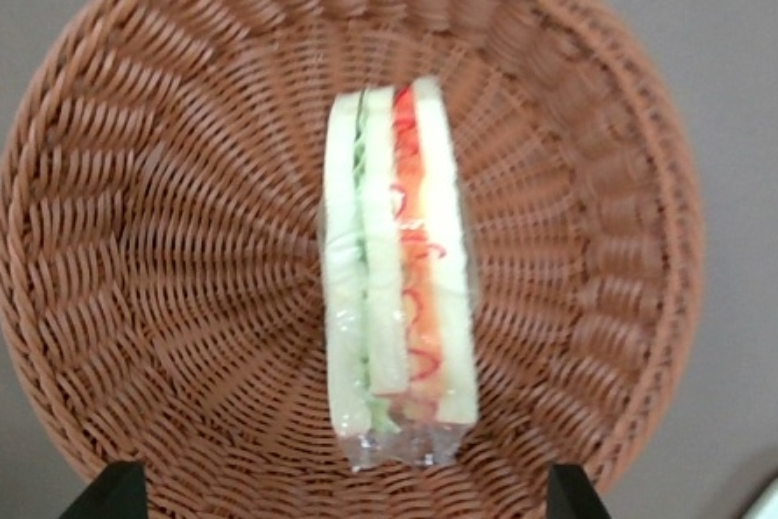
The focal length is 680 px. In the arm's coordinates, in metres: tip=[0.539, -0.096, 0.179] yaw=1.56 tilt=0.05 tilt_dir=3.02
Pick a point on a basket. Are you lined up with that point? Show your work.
Basket: pixel (158, 256)
Where the gripper would land: (361, 409)
Gap right in the picture ≈ -0.100 m
Gap up in the picture ≈ 0.035 m
Picture right, in the arm's axes = (cos(yaw), sin(yaw)) = (cos(1.56), sin(1.56)) = (0.011, 1.000)
Picture up, in the arm's axes = (-sin(yaw), cos(yaw)) = (-1.000, 0.011)
Move = gap right × picture right + gap up × picture up = -0.100 × (0.011, 1.000) + 0.035 × (-1.000, 0.011) = (-0.036, -0.100) m
New position = tip + move = (0.539, -0.096) + (-0.036, -0.100) = (0.503, -0.196) m
Distance to move = √((-0.036)² + (-0.100)²) = 0.106 m
Lined up (within 0.02 m)? 0.106 ≥ 0.02, so no
